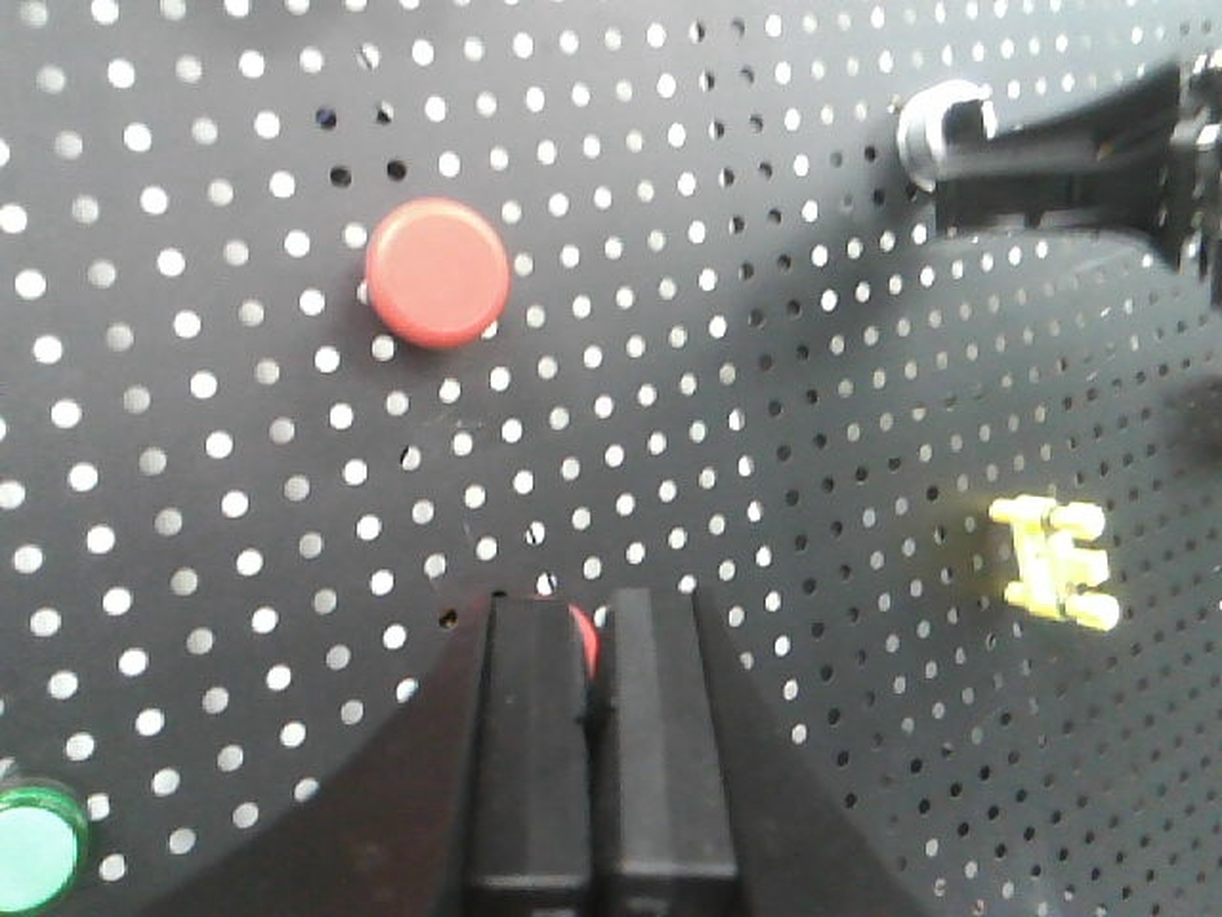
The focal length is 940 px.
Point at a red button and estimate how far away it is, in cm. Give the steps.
Position in the image: (434, 258)
Edge pixels: (438, 199), (438, 348)
Apparent span = 348 - 199 = 149 px
Physical span: about 4.0 cm
Depth = focal length * physical span / apparent span = 940 * 4.0 / 149 = 25.2 cm
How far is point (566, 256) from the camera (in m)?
0.29
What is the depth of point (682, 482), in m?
0.31
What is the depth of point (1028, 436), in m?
0.39
